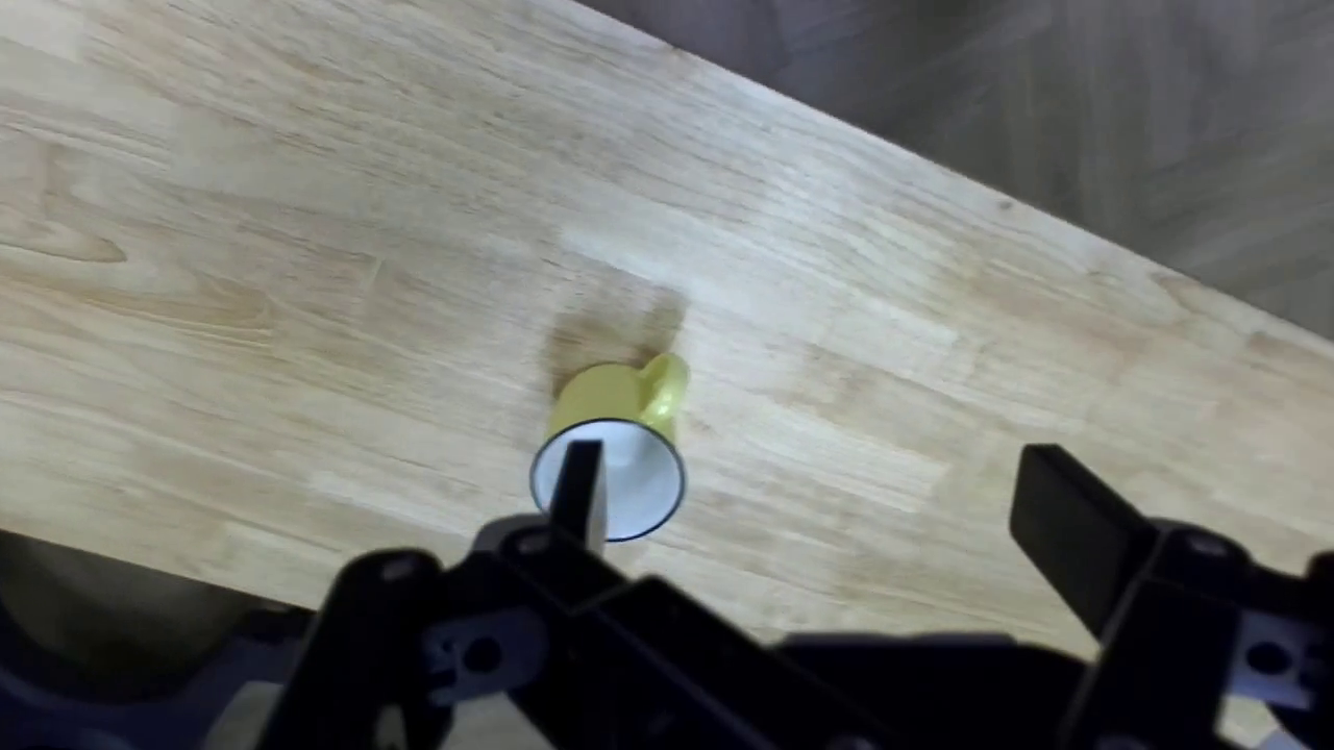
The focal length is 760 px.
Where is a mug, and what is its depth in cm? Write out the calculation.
Pixel: (618, 404)
Edges: (606, 533), (611, 364)
Size in the image = √((611 - 606)² + (533 - 364)²) = 169 px
True size ≈ 11.3 cm
Distance from the camera = focal length × true size / size in the image = 760 × 11.3 / 169 = 50.8 cm
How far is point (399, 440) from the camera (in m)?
0.562
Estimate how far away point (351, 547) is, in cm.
60.9
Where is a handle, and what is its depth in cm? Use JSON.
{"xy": [664, 376], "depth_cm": 47.8}
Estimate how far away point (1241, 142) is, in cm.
118.4
